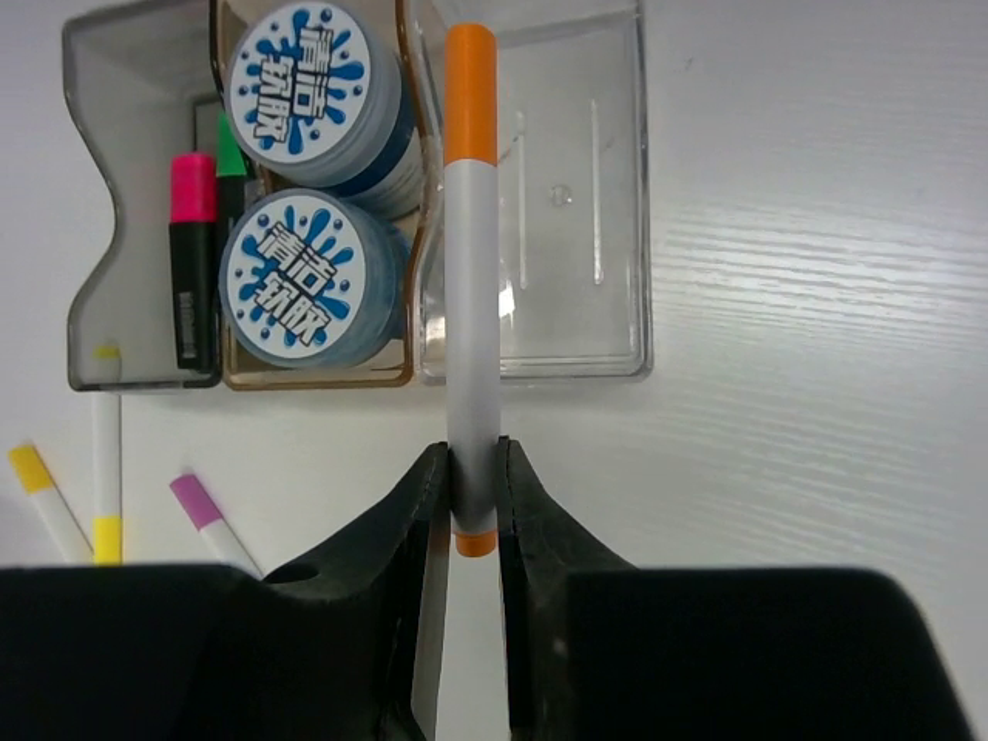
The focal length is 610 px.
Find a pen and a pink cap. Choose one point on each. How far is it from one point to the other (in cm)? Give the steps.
Pen: pixel (193, 497), depth ≈ 30.9 cm
Pink cap: pixel (193, 170), depth ≈ 29.4 cm
Gap across the image ≈ 16.2 cm
Depth gap = 30.9 - 29.4 = 1.5 cm
Total distance = sqrt(gap across the image^2 + depth gap^2) = sqrt(16.2^2 + 1.5^2) = 16.3 cm
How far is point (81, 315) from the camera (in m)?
0.26
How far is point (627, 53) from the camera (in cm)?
25.2
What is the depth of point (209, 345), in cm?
29.9
